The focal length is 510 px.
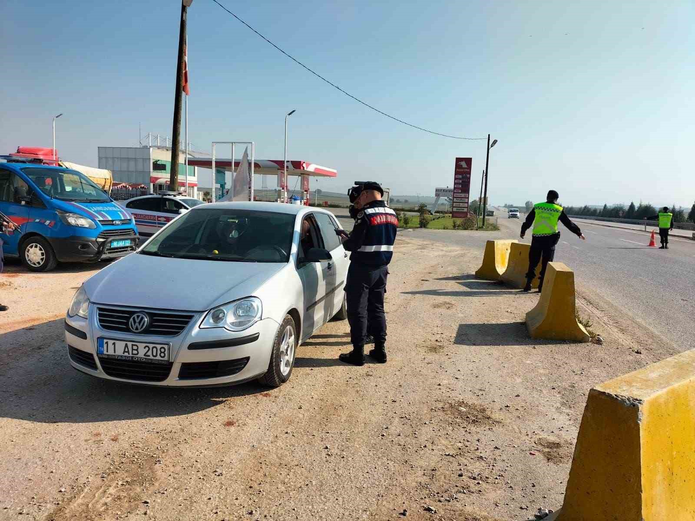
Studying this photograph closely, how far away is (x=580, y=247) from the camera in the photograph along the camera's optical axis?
19.3 metres

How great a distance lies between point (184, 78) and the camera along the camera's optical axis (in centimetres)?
1742

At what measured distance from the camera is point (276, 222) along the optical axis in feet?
17.0

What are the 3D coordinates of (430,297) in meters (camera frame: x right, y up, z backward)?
(1.41, -0.63, -8.70)

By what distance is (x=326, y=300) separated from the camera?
5.52 metres

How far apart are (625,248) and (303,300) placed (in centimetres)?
1875

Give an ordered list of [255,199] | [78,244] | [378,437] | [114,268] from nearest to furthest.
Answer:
[378,437], [114,268], [78,244], [255,199]

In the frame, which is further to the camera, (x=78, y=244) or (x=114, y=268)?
(x=78, y=244)

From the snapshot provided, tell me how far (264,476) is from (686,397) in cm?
225

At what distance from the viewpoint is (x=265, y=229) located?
16.7ft

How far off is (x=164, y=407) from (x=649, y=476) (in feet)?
10.4

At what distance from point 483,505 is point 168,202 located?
12675 millimetres

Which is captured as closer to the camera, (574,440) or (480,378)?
(574,440)

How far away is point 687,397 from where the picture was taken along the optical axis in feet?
7.87

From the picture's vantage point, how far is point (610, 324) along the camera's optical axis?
7.11 m

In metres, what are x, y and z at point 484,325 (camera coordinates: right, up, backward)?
(1.84, -0.87, -6.89)

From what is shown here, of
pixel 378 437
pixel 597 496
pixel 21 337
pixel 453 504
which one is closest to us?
pixel 597 496

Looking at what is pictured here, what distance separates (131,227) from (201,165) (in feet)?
121

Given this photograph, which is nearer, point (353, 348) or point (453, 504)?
point (453, 504)

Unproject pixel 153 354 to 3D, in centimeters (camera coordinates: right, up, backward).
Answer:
(-137, -67, -362)

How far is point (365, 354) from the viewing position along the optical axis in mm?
5465

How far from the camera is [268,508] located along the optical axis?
8.87ft

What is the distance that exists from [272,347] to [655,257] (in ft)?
54.2
